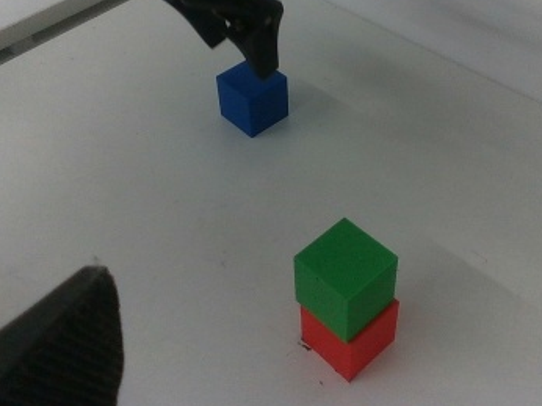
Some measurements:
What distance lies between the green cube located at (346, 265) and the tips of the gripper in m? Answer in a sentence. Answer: The separation between the fingertips and the green cube located at (346, 265) measures 0.344 m.
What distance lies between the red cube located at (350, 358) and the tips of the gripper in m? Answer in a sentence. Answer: The separation between the fingertips and the red cube located at (350, 358) measures 0.389 m.
